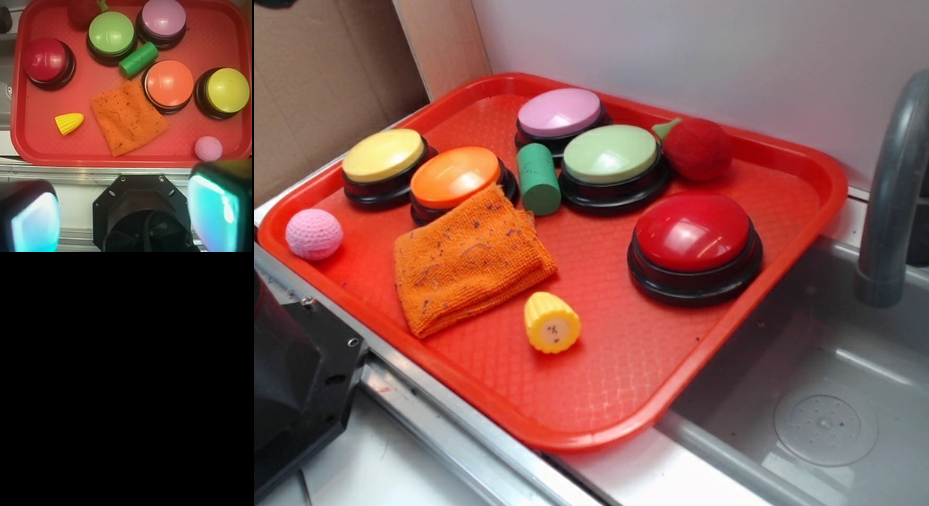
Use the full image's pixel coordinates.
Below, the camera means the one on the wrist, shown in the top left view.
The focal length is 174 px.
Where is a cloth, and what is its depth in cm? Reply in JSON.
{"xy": [127, 116], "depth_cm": 26.3}
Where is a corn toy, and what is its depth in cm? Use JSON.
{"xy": [69, 123], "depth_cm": 26.2}
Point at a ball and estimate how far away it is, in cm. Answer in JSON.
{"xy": [208, 148], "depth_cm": 26.3}
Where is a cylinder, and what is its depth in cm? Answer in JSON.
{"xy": [139, 59], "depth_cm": 26.6}
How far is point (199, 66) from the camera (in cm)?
29.6
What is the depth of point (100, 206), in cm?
26.7
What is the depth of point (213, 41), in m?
0.300
